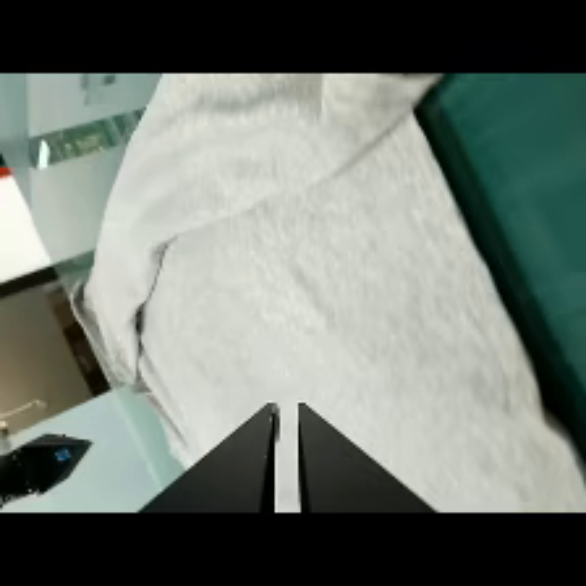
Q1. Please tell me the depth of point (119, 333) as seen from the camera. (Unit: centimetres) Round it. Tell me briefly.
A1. Point (119, 333) sits 67 centimetres from the camera.

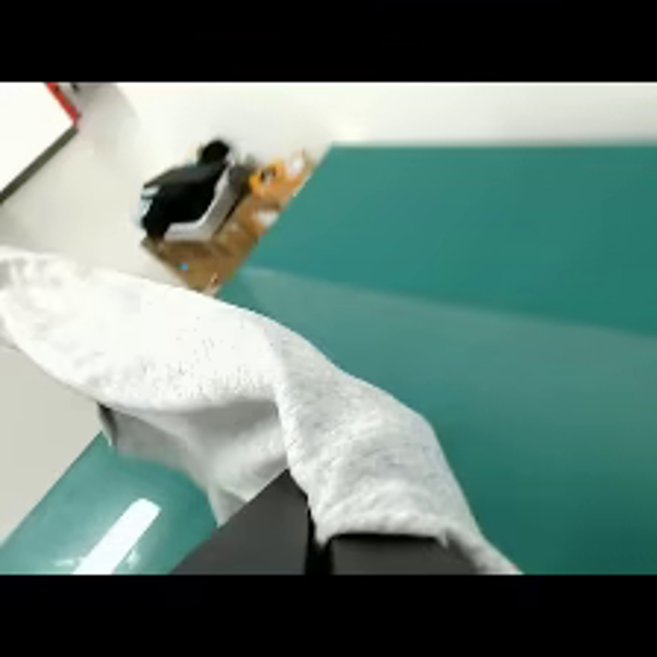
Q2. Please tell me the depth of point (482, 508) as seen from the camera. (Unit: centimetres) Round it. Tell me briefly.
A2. Point (482, 508) sits 60 centimetres from the camera.

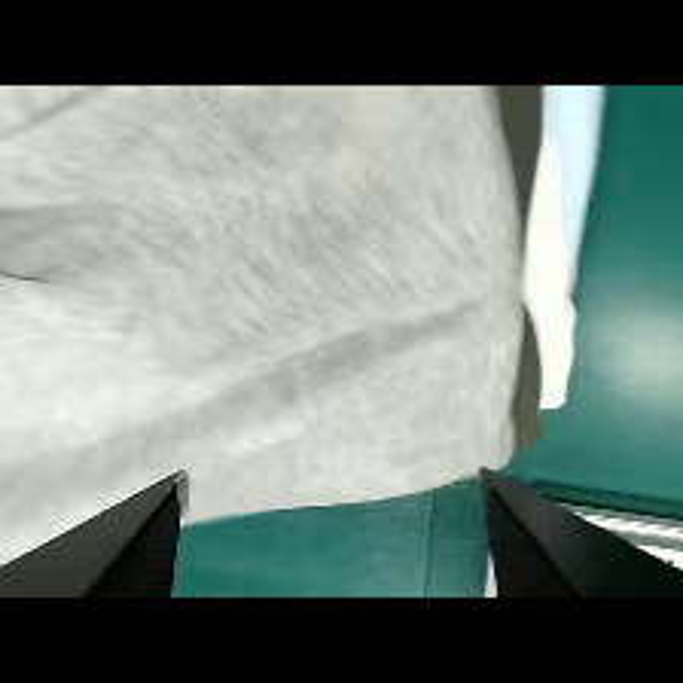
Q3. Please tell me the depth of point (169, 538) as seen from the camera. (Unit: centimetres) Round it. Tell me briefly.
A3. Point (169, 538) sits 16 centimetres from the camera.

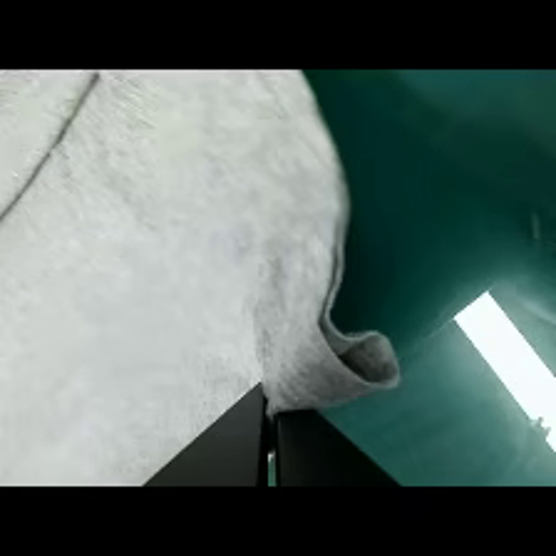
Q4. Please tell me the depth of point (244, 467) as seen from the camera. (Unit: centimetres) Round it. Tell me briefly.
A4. Point (244, 467) sits 11 centimetres from the camera.

